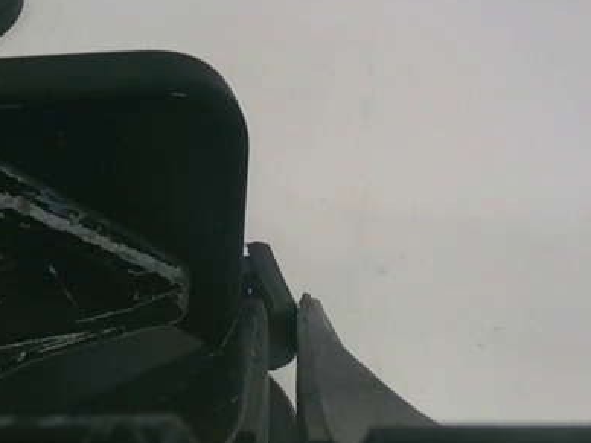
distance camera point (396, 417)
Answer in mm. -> Roughly 75 mm
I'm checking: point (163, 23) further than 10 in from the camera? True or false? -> True
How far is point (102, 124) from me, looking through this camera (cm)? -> Roughly 10.9 cm
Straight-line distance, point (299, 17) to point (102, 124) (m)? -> Roughly 0.438 m
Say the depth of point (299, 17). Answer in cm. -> Roughly 51.5 cm
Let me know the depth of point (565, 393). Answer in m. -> Roughly 0.368 m
